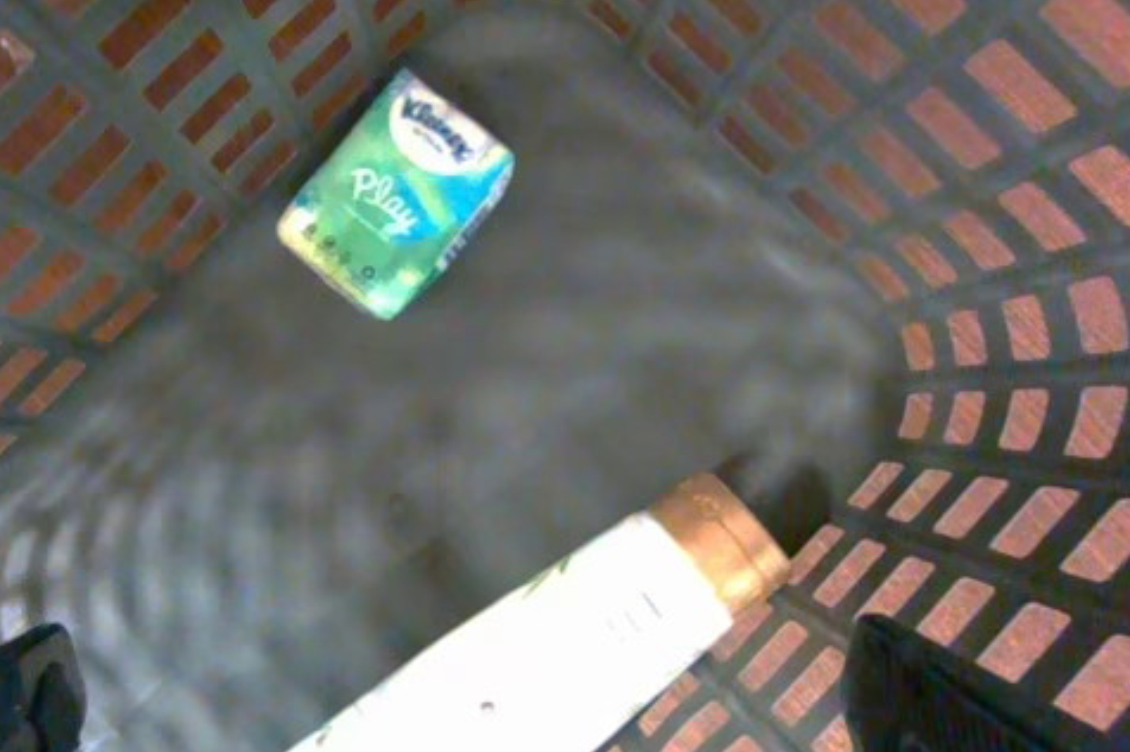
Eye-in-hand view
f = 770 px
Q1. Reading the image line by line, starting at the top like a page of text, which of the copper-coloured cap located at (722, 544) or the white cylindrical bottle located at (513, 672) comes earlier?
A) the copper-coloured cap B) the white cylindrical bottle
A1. A

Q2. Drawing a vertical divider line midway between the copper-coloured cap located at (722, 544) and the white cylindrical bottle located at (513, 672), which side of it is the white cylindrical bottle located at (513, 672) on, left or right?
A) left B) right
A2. A

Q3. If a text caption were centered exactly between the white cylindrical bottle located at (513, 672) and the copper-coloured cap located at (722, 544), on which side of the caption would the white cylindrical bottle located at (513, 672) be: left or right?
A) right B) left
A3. B

